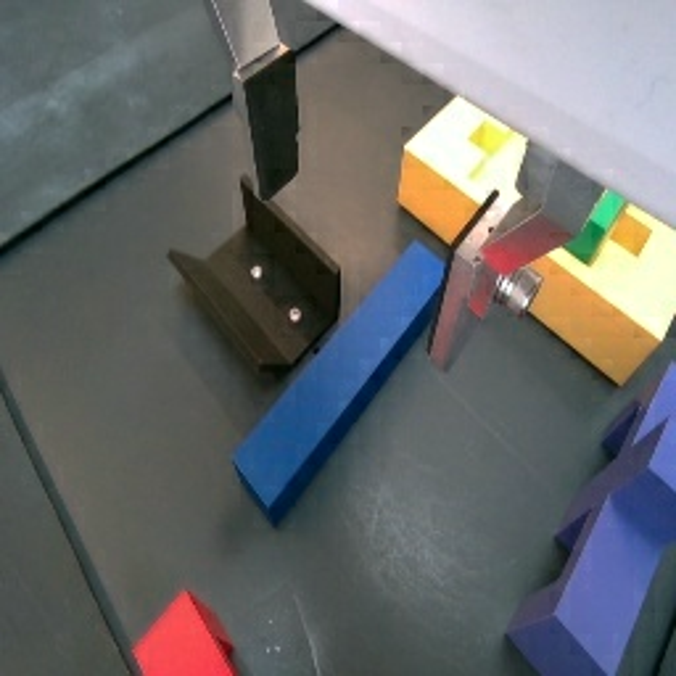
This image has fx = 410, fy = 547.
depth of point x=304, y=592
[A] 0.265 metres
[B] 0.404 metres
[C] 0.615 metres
A
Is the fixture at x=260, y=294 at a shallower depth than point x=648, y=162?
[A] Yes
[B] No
B
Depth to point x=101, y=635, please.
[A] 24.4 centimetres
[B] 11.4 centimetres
A
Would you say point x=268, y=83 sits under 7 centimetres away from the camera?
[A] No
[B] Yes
A
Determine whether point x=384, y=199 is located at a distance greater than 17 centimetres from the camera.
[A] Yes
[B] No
A
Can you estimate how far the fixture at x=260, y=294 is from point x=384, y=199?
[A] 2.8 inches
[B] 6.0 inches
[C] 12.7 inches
B
